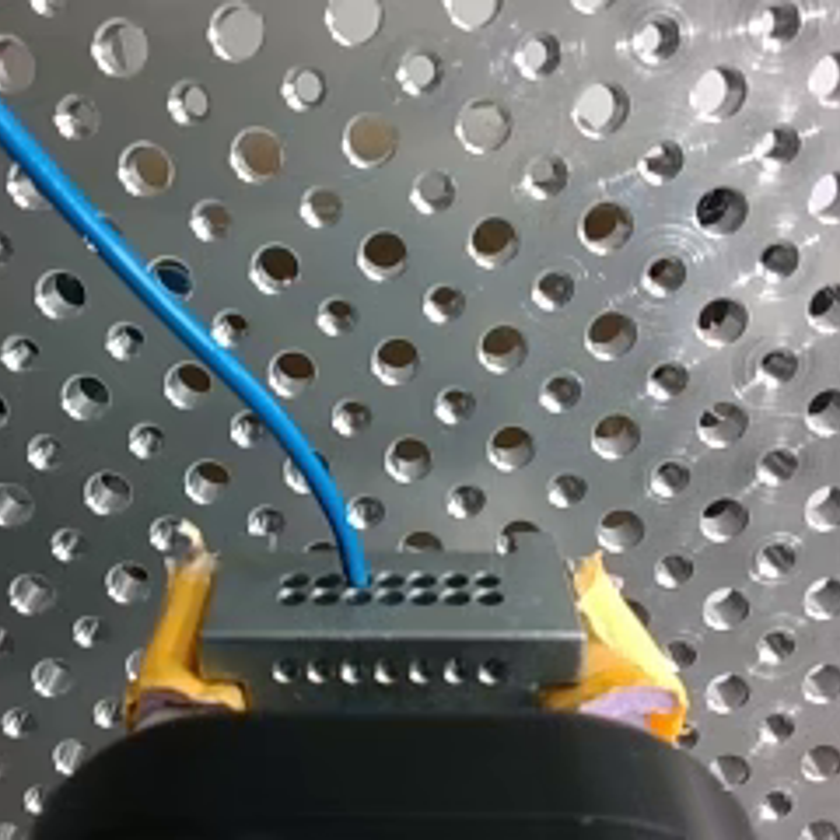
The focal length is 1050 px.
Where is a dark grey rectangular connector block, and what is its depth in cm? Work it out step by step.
Pixel: (449, 638)
Opposite edges: (203, 639), (574, 621)
Size in the image = √((574 − 203)² + (639 − 621)²) = 371 px
Actual size ≈ 4.0 cm
Depth = focal length × actual size ÷ size in the image = 1050 × 4.0 ÷ 371 = 11.3 cm
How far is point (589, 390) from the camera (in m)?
0.200
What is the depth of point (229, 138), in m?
0.185
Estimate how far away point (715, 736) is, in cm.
22.7
